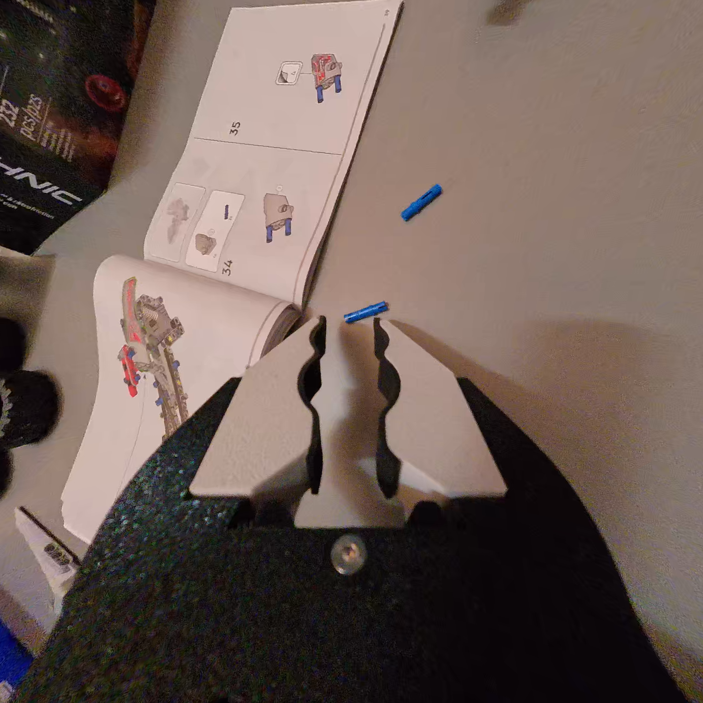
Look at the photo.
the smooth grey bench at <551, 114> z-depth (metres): 0.150
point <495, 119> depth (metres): 0.157
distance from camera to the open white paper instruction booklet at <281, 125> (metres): 0.191
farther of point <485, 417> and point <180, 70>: point <180, 70>
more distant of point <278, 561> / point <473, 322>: point <473, 322>
